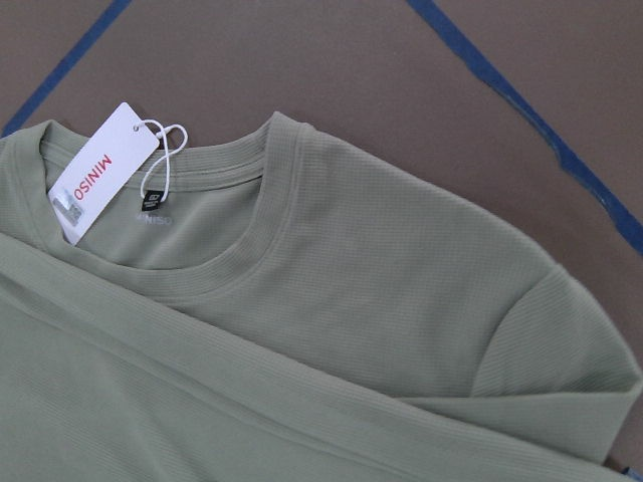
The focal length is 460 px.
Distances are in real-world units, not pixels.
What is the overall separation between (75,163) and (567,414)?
1.063ft

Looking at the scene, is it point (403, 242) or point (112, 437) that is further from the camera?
point (112, 437)

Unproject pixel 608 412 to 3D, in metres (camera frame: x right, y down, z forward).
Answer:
(0.142, 0.086, 0.230)

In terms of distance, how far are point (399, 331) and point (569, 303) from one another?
0.088 metres

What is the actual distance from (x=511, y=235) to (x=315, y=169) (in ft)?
0.368

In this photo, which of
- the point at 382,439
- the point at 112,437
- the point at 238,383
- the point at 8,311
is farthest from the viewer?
the point at 8,311

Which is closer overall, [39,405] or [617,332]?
[617,332]

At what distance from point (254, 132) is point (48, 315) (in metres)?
0.190

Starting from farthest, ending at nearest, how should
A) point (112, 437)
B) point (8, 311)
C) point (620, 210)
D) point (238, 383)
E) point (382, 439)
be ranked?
point (8, 311) > point (112, 437) > point (238, 383) > point (382, 439) > point (620, 210)

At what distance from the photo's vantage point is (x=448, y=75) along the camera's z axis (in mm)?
250

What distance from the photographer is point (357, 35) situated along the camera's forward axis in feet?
0.860

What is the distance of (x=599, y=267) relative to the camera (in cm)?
23.3

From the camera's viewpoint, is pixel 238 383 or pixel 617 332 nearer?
pixel 617 332

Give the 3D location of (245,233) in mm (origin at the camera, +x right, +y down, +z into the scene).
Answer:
(-46, -4, 278)

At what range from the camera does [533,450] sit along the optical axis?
23.5 cm

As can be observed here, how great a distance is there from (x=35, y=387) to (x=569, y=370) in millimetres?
335

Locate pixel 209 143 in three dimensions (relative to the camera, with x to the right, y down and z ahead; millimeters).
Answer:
(-69, -59, 283)

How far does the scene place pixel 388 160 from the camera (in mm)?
258

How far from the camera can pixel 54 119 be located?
30.7cm

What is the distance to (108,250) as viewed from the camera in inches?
11.91

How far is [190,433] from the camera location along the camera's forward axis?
0.946ft

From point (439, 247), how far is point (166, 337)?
0.176 metres

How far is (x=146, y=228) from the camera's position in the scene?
295 millimetres
